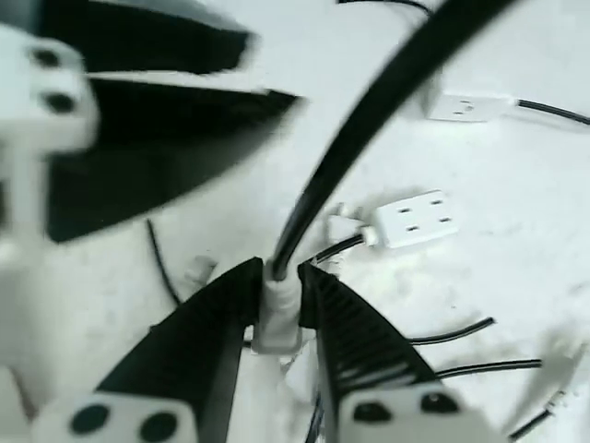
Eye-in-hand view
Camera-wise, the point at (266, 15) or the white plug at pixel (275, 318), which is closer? white plug at pixel (275, 318)
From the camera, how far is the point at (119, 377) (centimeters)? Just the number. 8.3
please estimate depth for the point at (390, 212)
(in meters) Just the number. 0.254
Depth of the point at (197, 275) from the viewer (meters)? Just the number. 0.256
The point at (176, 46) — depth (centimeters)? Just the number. 10.5
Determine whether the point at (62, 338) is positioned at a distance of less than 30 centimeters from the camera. Yes.
